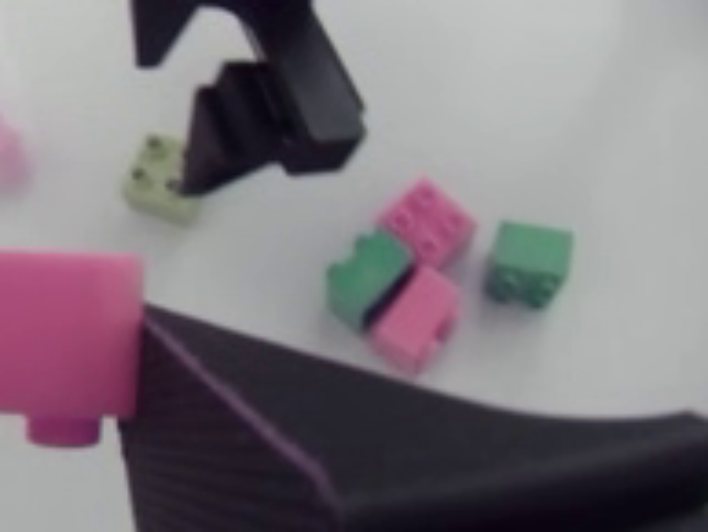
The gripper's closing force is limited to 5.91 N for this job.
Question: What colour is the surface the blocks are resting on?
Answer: White or pale grey

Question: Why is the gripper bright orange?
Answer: The gripper isn't orange; it is black.

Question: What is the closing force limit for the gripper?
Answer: The gripper's closing force is limited to 5.91 N.

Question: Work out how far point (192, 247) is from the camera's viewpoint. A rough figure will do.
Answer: 360 mm

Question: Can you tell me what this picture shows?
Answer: A black gripper is seen above a pale surface with several pink and green toy building bricks scattered around it.

